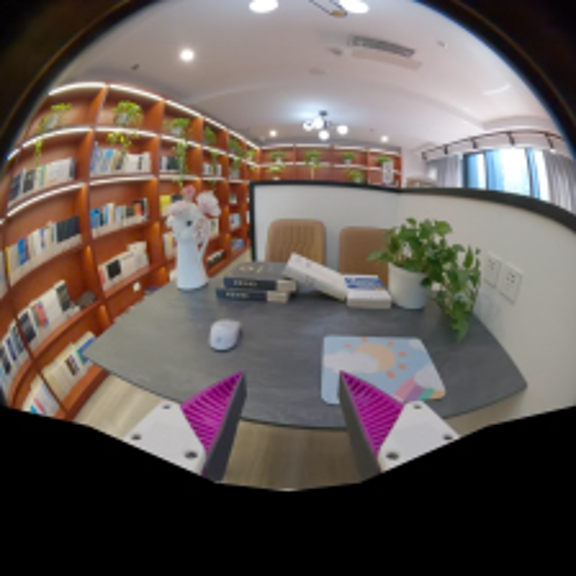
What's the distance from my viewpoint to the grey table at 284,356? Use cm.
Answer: 46.4 cm
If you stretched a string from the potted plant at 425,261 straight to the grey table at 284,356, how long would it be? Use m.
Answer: 0.449 m
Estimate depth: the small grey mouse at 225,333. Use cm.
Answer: 48.4 cm
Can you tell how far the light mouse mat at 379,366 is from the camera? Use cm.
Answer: 42.0 cm
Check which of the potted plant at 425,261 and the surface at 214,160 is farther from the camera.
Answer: The surface at 214,160
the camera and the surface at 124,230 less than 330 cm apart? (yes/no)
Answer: Yes
